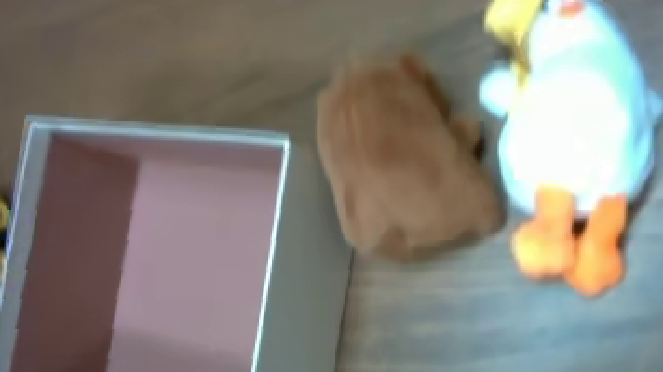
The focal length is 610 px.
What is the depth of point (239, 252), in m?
0.41
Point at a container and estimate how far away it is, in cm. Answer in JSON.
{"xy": [177, 283], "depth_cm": 43.2}
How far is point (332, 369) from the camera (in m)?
0.38
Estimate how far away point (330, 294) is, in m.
0.36
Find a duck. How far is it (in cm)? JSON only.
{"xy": [570, 93], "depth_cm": 27.5}
